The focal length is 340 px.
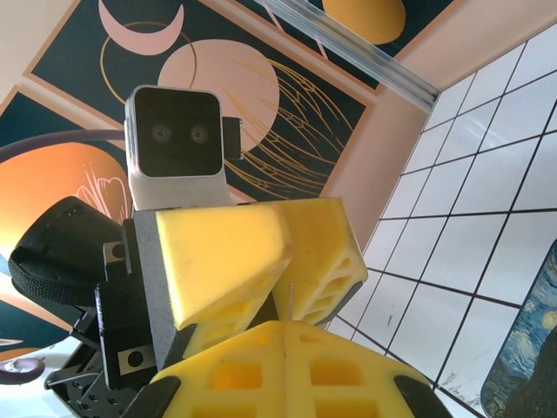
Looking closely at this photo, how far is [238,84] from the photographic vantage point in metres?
0.721

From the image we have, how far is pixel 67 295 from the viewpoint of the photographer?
20.1cm

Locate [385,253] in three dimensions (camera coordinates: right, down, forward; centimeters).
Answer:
(18.1, 7.0, 58.2)

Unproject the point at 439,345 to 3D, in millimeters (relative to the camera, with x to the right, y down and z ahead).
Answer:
(174, 143, 368)

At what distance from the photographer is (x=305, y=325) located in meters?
0.085

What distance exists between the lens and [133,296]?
0.141 m

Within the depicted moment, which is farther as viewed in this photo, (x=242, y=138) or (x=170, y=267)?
(x=242, y=138)

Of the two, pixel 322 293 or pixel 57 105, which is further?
pixel 57 105

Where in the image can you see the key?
(291, 300)

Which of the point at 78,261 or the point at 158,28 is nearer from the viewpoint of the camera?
the point at 78,261

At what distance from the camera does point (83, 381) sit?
8.99 inches

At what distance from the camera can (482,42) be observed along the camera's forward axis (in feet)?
1.930

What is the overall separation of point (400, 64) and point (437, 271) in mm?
513

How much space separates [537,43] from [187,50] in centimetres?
60.4

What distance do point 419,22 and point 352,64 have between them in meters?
0.169

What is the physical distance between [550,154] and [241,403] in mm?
434

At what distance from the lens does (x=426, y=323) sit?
404mm

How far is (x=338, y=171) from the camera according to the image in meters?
0.747
